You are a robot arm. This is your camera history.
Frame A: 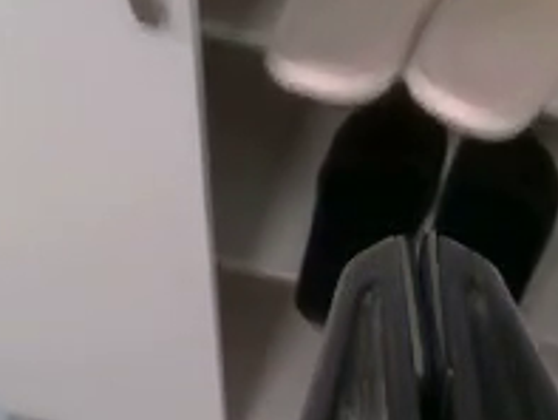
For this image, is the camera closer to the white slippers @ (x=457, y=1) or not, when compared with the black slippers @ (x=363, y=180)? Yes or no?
yes
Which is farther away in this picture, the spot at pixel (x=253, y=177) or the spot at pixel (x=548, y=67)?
spot at pixel (x=253, y=177)
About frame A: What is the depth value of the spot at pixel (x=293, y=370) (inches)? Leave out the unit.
34.8
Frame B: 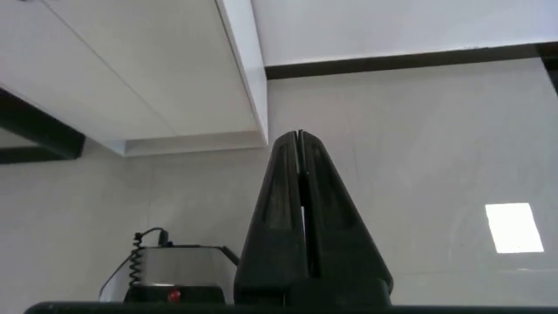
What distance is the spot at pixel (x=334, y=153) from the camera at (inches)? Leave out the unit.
35.1
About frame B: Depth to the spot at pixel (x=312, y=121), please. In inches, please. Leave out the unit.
36.8
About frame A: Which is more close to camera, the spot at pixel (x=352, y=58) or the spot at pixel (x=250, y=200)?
spot at pixel (x=352, y=58)
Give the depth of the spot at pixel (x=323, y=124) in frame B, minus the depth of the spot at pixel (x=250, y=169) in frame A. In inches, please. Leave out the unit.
6.4
